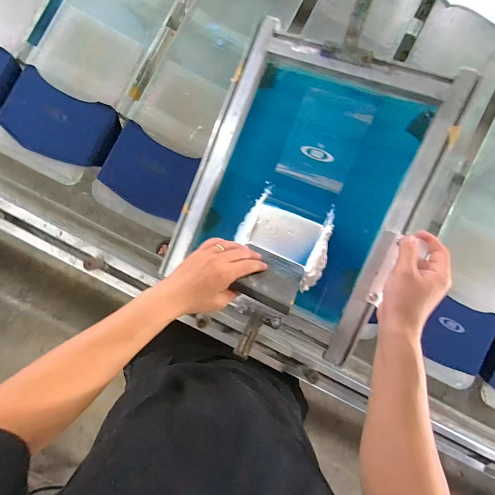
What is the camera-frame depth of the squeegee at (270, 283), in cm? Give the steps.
Edge pixels: (230, 284), (290, 310)
Real size across the view ≈ 10.4 cm
Size in the image = √((290 - 230)² + (310 - 284)²) = 65 px
Focal length ≈ 280 px
Depth = focal length · real size / size in the image = 280 · 10.4 / 65 = 44.8 cm
